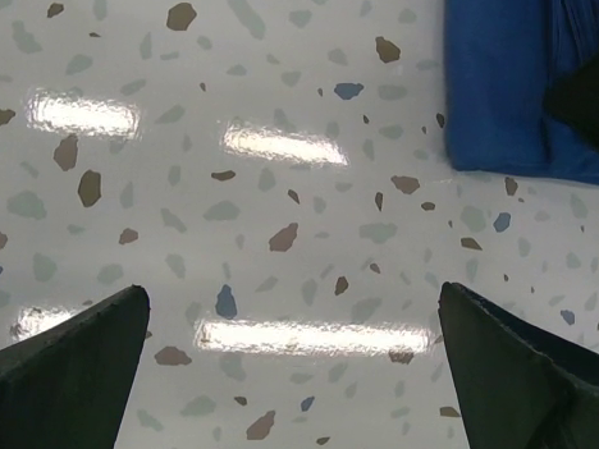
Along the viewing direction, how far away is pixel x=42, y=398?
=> ~9.2 cm.
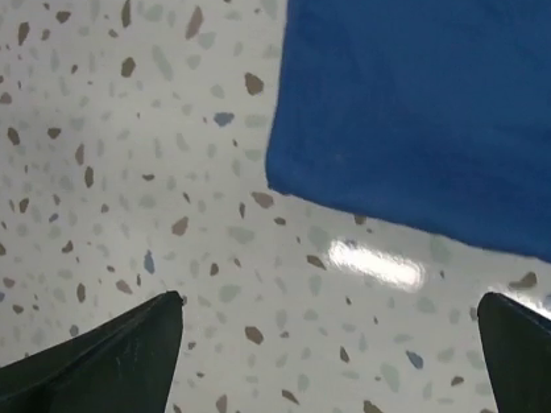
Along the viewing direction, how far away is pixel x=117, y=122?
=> ~48.5 cm.
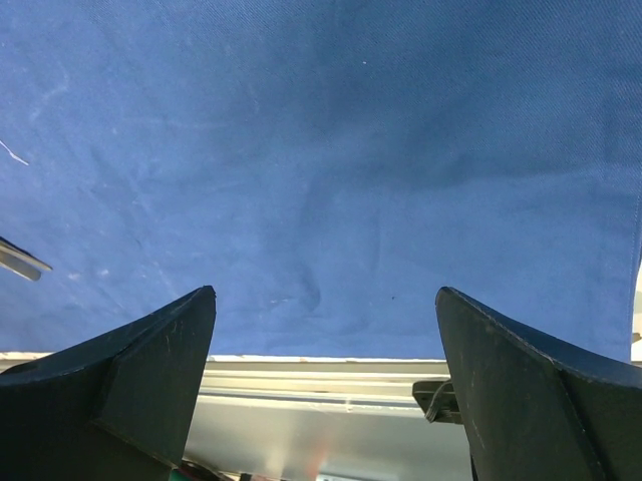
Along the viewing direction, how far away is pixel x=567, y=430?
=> ~6.8 cm.
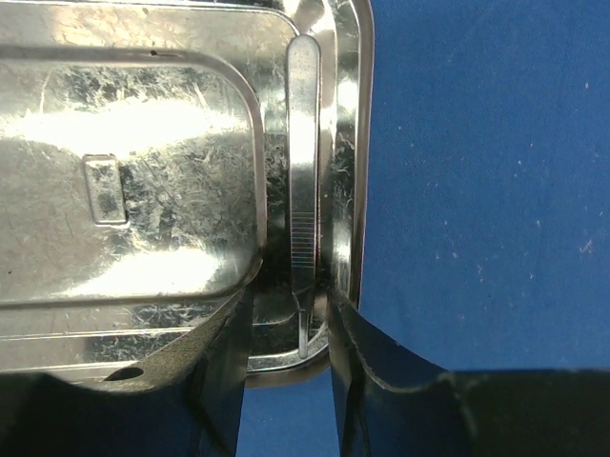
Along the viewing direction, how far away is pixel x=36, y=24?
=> ~11.7 cm.
